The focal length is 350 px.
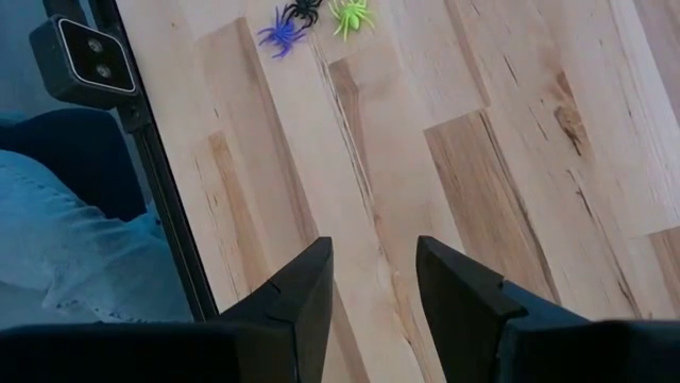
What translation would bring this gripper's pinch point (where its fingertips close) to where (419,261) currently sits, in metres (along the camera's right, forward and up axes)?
(0.011, -0.006, -0.002)

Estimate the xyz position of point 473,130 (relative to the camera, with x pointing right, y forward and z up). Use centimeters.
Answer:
(7.9, 21.6, 3.8)

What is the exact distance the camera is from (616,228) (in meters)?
0.202

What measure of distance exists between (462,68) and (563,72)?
2.28 inches

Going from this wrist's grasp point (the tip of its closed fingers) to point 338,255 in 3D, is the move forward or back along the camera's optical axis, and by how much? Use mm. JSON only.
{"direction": "forward", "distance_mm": 129}

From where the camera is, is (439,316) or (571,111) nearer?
(439,316)

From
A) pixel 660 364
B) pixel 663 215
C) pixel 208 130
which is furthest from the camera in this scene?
pixel 208 130

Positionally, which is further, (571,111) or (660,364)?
(571,111)

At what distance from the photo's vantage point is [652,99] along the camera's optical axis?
0.195 meters

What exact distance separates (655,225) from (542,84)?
10.4 cm

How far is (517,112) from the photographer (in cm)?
21.0

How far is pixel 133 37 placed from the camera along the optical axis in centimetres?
26.3

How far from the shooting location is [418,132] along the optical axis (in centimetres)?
22.3

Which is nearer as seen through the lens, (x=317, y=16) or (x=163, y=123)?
(x=317, y=16)

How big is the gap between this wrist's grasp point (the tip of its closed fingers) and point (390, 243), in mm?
124

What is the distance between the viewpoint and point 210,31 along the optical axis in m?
0.250

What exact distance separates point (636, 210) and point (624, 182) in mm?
18

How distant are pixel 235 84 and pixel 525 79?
0.192 meters

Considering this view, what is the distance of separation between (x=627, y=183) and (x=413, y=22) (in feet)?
0.525

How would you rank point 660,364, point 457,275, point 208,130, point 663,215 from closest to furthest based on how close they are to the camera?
point 660,364, point 457,275, point 663,215, point 208,130

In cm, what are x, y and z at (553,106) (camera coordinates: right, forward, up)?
(12.4, 20.6, 5.1)

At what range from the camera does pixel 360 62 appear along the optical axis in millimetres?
228

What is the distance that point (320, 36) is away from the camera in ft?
0.765

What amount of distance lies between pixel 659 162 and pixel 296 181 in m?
0.218

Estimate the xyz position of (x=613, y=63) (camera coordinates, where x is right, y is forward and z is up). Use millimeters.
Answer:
(155, 198, 74)

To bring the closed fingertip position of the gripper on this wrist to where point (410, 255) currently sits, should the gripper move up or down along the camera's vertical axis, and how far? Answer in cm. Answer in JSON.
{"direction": "down", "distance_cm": 2.4}

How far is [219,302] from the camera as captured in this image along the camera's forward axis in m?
0.259
